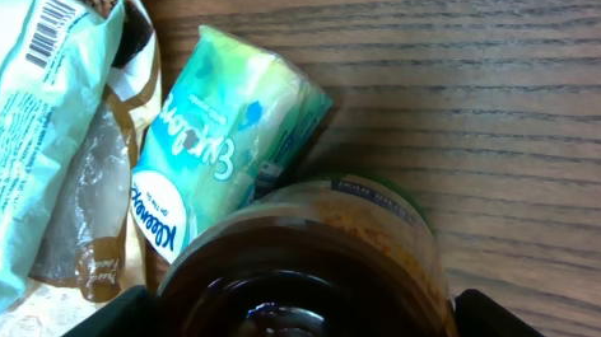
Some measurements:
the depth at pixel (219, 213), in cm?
Roughly 12.8cm.
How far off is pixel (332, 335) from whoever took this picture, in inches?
Roughly 2.9in.
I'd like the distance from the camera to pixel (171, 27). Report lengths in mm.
Roughly 168mm.
